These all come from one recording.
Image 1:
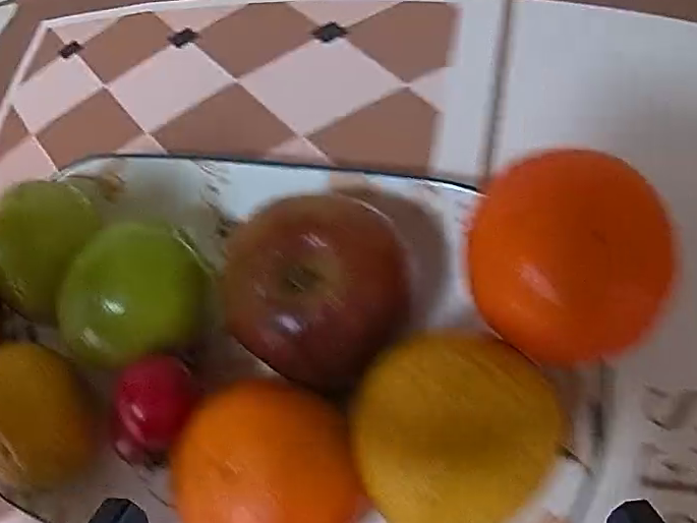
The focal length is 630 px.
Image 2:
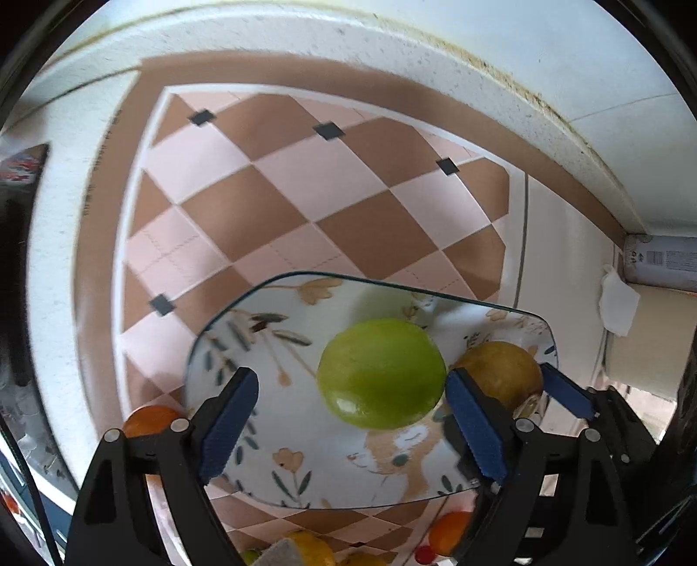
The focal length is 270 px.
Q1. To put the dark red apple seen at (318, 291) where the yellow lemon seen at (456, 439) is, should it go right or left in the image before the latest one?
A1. Right

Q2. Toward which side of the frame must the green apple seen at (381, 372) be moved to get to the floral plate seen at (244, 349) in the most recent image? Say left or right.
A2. Left

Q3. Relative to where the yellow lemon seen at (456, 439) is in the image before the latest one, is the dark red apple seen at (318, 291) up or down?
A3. Up

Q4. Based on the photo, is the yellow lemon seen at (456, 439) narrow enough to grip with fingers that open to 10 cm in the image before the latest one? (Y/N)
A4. Y

